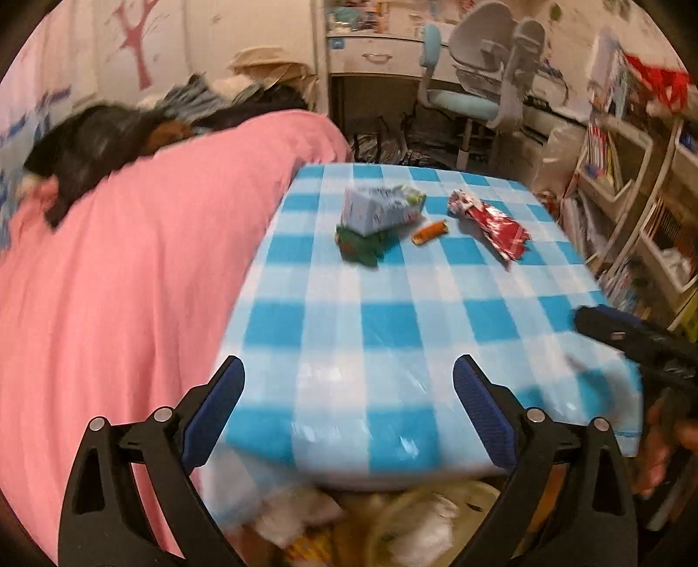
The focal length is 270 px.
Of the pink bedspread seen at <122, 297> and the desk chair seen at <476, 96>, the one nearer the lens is the pink bedspread.
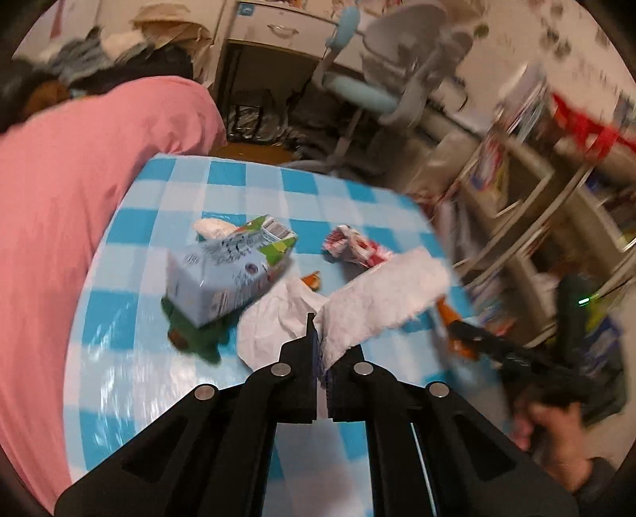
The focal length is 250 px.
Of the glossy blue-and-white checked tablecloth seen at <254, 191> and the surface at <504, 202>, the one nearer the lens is the glossy blue-and-white checked tablecloth seen at <254, 191>.
